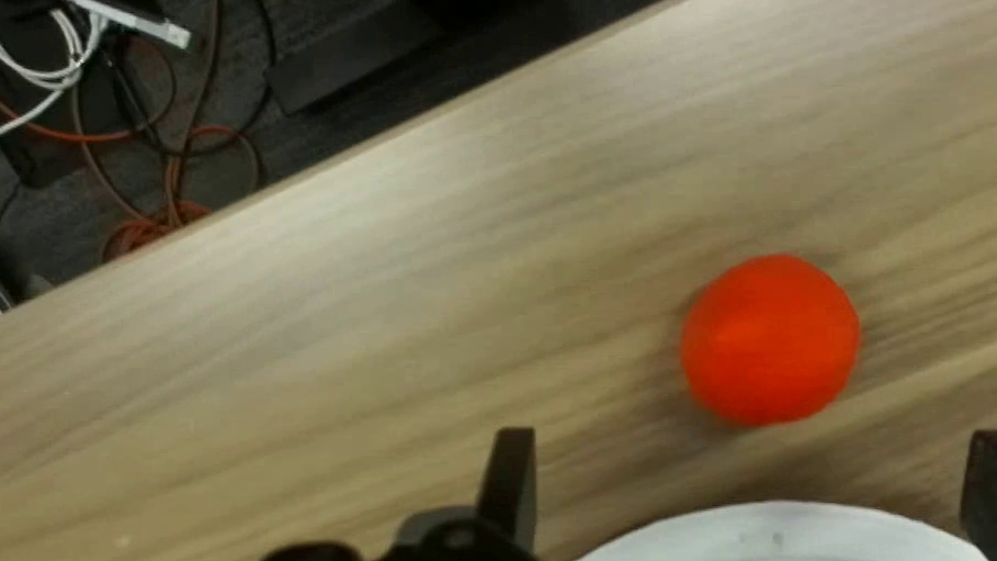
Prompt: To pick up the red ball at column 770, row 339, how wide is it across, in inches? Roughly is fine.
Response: 2 in.

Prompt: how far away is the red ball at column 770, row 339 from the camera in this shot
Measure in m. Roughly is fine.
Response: 0.19 m.

